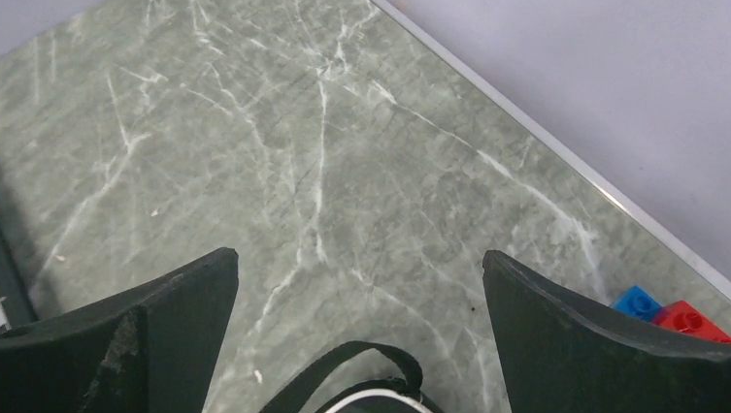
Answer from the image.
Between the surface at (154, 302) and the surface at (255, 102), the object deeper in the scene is the surface at (255, 102).
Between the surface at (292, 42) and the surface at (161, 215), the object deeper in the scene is the surface at (292, 42).
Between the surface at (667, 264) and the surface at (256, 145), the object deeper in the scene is the surface at (256, 145).
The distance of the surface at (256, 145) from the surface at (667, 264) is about 31 cm.
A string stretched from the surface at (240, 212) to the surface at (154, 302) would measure 23 cm.
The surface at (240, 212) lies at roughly 32 cm from the camera.
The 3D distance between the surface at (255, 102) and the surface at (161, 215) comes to 12 cm.
